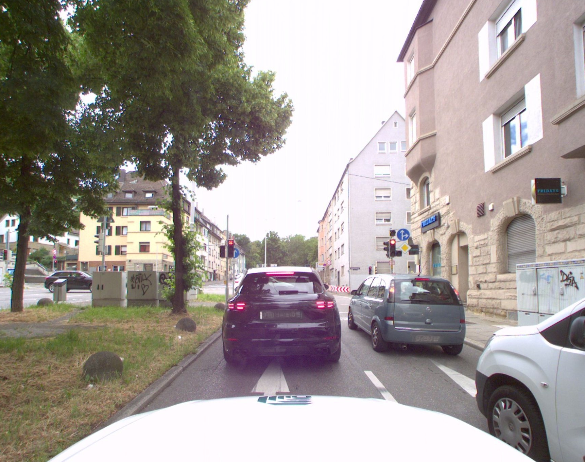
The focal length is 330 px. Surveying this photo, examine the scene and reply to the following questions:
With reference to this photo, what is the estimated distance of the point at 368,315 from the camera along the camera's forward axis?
7069mm

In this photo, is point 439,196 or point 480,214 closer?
point 480,214

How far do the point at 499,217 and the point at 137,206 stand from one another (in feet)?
165

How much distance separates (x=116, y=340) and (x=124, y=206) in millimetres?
50385

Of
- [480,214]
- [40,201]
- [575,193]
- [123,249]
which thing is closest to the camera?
[575,193]

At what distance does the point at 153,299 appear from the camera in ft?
40.0

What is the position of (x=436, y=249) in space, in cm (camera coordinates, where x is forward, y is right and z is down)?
(1641, 701, 97)

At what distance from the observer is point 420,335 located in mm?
5954

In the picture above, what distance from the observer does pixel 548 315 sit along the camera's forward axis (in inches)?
97.3

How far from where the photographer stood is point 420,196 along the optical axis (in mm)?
17516

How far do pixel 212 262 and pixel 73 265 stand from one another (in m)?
30.4

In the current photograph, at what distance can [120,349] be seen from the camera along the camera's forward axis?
5.37 m

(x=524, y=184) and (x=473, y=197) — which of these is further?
(x=473, y=197)

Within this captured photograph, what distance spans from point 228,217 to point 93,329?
917 centimetres

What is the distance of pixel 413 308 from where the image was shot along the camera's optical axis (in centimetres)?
618

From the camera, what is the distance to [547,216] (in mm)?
8921

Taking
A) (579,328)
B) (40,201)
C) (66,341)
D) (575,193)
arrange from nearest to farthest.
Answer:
(579,328) → (66,341) → (575,193) → (40,201)

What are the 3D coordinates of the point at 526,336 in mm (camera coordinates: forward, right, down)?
(2619, 1851, 832)

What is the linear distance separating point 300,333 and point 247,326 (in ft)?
2.71

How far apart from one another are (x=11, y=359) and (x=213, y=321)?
521 centimetres

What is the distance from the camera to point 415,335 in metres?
6.05

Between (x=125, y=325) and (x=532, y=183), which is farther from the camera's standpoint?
(x=532, y=183)

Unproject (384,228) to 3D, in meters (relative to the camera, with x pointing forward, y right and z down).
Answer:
(36.85, 9.99, -0.18)
